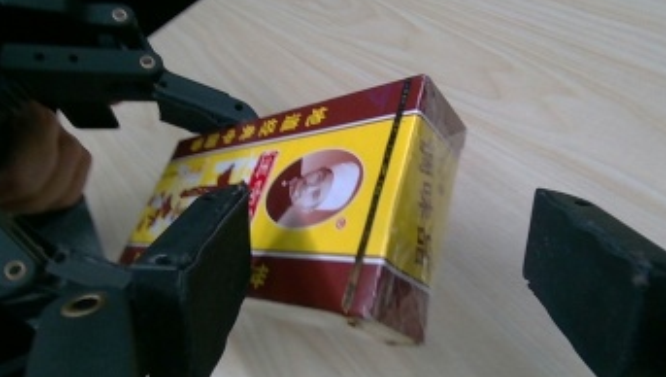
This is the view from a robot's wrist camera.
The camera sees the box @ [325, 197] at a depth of 10.2 centimetres.
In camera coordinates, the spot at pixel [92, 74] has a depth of 14.5 centimetres.
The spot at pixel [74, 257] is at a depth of 12.6 centimetres.
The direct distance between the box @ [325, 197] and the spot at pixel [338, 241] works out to 1.4 centimetres.
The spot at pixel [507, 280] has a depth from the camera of 17.6 centimetres.
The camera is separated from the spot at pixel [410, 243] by 9.2 centimetres.
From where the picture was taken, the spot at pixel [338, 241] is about 9.3 centimetres away.
